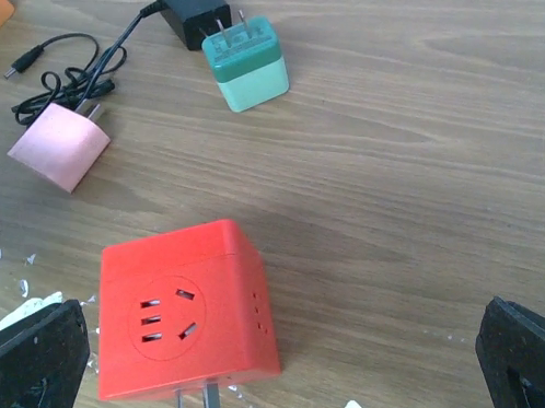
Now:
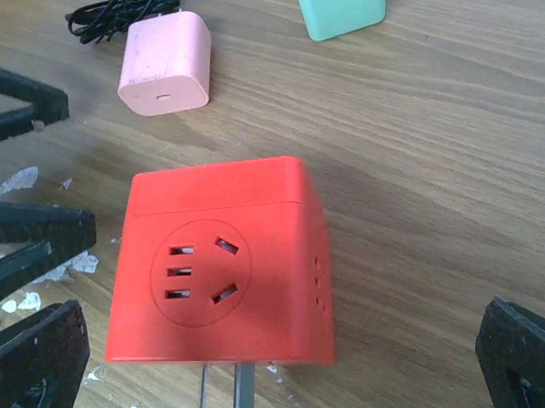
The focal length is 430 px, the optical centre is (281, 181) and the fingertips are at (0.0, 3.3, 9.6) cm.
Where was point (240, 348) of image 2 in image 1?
[204, 369]
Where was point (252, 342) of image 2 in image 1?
[213, 364]
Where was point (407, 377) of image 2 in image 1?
[337, 374]
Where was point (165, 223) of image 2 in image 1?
[134, 284]
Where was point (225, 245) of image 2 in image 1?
[184, 294]
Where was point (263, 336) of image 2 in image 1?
[221, 357]
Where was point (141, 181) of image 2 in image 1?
[110, 253]
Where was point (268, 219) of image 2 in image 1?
[214, 269]
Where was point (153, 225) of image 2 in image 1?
[124, 287]
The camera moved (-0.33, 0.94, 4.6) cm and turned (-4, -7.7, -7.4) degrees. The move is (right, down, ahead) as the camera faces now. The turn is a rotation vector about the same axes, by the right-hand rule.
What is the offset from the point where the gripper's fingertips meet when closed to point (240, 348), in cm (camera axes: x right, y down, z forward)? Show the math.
Match in image 1: (204, 369)
Lens distortion: small
With the camera's turn undone = (204, 369) rotated by (4, 7.7, 7.4) degrees = (243, 324)
Parallax in y = 324 - 348 = -24 px
Pixels from centre = 324 - 181 = 143 px
Depth = (focal length × move down - pixels from centre × move ahead) / parallax = (430 × 0.94 - 143 × 4.6) / (-24) = (404.2 - 657.8) / (-24) = -253.6 / (-24) = 10.6 cm
Right of the camera = (x - centre x) × depth / focal length = (240 - 281) × 10.6 / 430 = -1.0 cm
Down from the camera = (y - centre y) × depth / focal length = (348 - 181) × 10.6 / 430 = 4.1 cm
From the fingertips = (right, down, depth) - fingertips = (-1.0, 4.1, 10.6) - (0.0, 3.3, 9.6) = (-1.0, 0.8, 1.0) cm
Between the fingers? maybe
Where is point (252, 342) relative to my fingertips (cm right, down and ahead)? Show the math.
Match in image 1: (213, 364)
Lens distortion: small
With the camera's turn undone = (213, 364) rotated by (4, 7.7, 7.4) degrees = (252, 321)
Parallax in y = 321 - 342 = -21 px
Pixels from centre = 321 - 181 = 140 px
Depth = (focal length × move down - pixels from centre × move ahead) / parallax = (430 × 0.94 - 140 × 4.6) / (-21) = (404.2 - 644) / (-21) = -239.8 / (-21) = 11.4 cm
Right of the camera = (x - centre x) × depth / focal length = (252 - 281) × 11.4 / 430 = -0.8 cm
Down from the camera = (y - centre y) × depth / focal length = (342 - 181) × 11.4 / 430 = 4.3 cm
From the fingertips = (right, down, depth) - fingertips = (-0.8, 4.3, 11.4) - (0.0, 3.3, 9.6) = (-0.8, 1.0, 1.8) cm
Between the fingers? maybe
